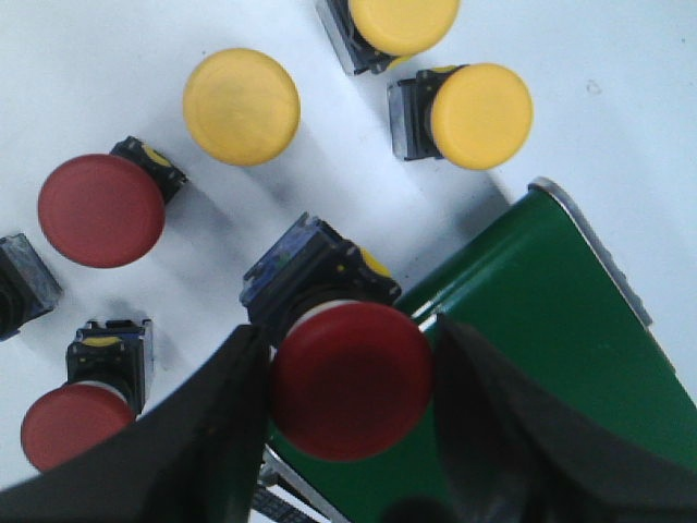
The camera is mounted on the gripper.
| pixel 657,183 camera range | 29.9 cm |
| the red button near 346,372 depth from viewpoint | 11.5 cm |
| pixel 630,486 or pixel 529,347 in front | pixel 630,486 |
| nearer the camera, pixel 504,377 or pixel 559,246 | pixel 504,377 |
| lens-to-pixel 126,287 distance | 25.5 cm |
| point-to-point distance pixel 559,246–the red button near 346,372 | 13.3 cm |
